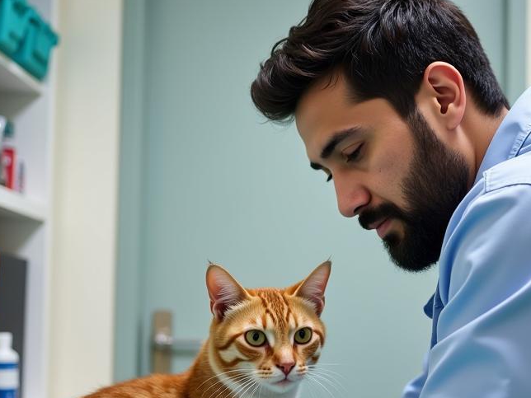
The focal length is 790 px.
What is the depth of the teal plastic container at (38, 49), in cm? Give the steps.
Opposite edges: (29, 8), (42, 81)
Actual size: about 23.1 cm
Apparent size = sqrt((42 - 29)^2 + (81 - 8)^2) = 74 px
Distance = focal length * actual size / apparent size = 790 * 23.1 / 74 = 246.6 cm
